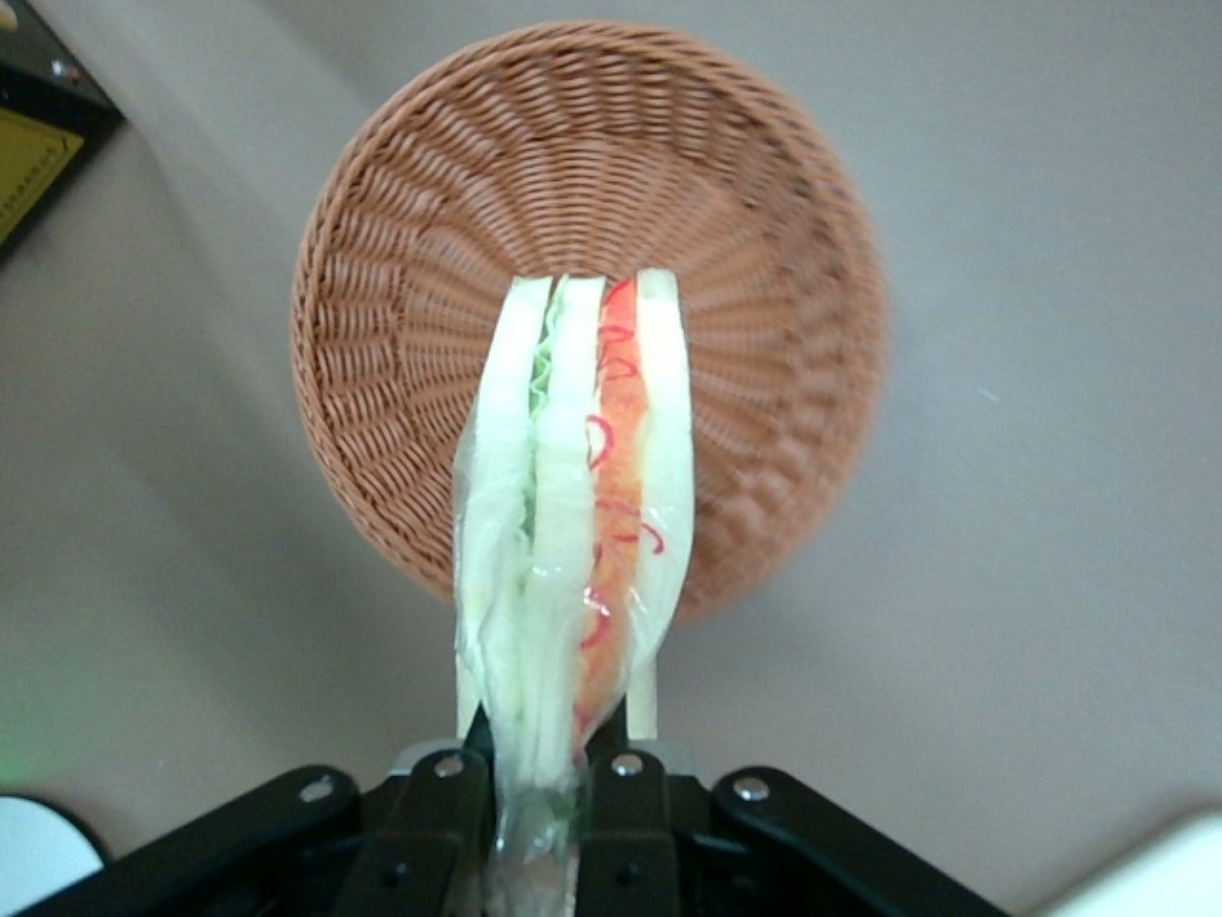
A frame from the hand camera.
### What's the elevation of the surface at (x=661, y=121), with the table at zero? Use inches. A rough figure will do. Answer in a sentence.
Its height is 1 inch.

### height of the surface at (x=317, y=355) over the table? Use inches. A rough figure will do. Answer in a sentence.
It's 2 inches up.

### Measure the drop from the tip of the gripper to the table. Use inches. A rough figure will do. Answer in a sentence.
I'd estimate 10 inches.

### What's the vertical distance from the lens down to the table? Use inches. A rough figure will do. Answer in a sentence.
It's 16 inches up.

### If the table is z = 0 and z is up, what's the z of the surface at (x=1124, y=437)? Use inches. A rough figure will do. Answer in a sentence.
Its height is 0 inches.

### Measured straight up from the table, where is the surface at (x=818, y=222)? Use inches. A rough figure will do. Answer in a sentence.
It's 2 inches up.

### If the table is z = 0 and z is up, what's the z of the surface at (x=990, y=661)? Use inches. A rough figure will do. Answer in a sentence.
Its height is 0 inches.

